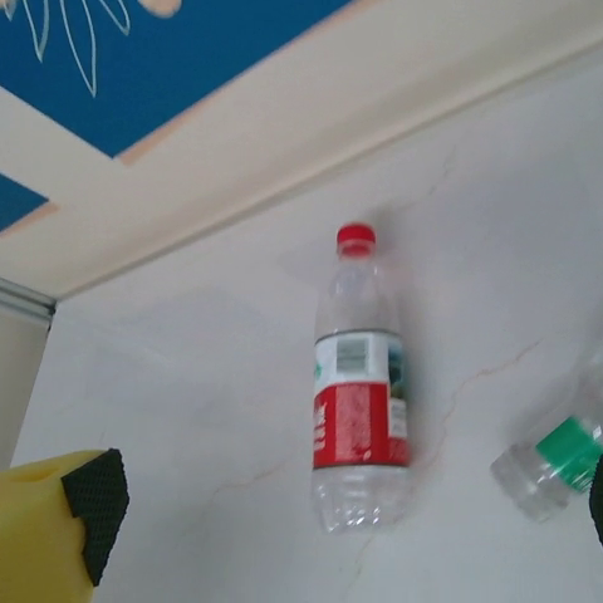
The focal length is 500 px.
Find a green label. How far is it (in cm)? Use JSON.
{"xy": [570, 449], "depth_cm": 24.9}
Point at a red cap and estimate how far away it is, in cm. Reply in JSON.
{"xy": [356, 233], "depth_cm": 39.6}
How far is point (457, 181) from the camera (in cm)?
41.5
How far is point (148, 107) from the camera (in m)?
0.46
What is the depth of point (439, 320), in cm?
37.3
